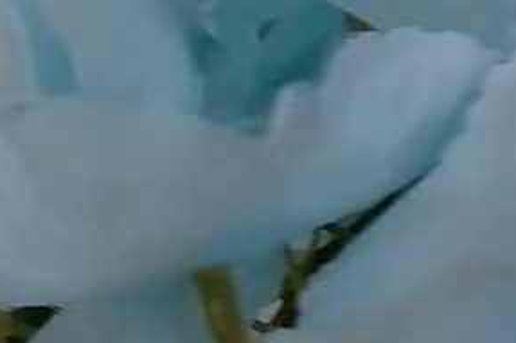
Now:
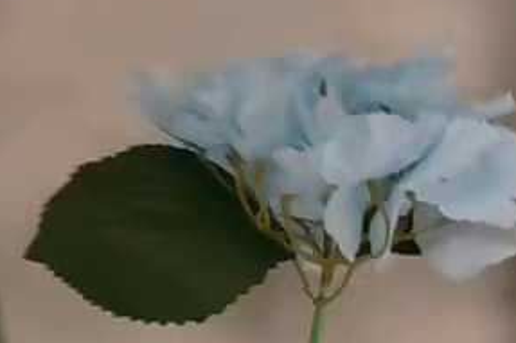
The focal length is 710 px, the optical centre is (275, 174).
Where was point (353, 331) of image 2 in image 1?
out of view
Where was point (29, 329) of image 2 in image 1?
out of view
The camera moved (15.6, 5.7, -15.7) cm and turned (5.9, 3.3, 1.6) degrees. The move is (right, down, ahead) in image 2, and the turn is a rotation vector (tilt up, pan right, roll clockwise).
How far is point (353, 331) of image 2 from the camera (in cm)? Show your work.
Match in image 1: out of view, so can't triangulate
Depth by eye ≈ 34.5 cm
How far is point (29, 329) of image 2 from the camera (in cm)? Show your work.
Match in image 1: out of view, so can't triangulate
Depth by eye ≈ 34.6 cm
